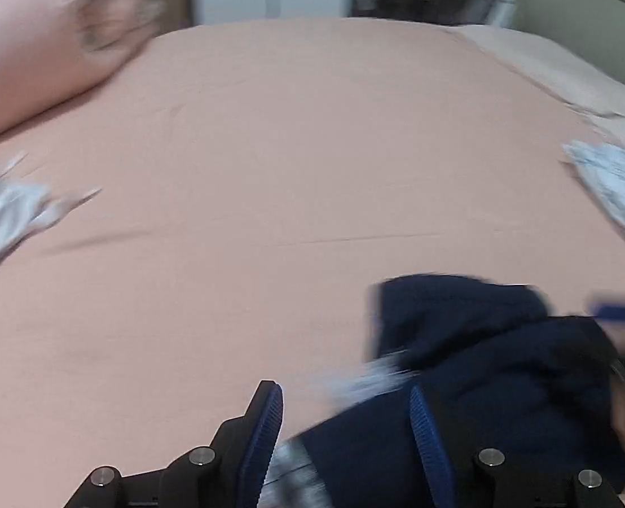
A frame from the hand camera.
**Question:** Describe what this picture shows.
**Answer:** A gripper with two fingers reaches over a wide, pale pink covered surface like a bed, with a dark bunched-up cloth in front of it and light blue fabric pieces at the left and right edges.

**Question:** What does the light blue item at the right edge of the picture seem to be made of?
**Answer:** Thin, soft fabric

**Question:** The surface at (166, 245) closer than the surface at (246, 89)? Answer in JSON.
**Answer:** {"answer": true}

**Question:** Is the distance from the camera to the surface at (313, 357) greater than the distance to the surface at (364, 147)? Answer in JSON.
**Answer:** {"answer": false}

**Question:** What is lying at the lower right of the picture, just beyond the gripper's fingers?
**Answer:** It is a crumpled piece of dark navy cloth, possibly a garment.

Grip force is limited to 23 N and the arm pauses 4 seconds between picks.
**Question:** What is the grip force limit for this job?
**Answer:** The grip force limit is 23 N.

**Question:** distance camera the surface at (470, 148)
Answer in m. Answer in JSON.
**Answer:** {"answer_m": 0.296}

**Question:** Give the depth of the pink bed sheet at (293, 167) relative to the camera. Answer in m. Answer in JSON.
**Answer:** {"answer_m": 0.261}

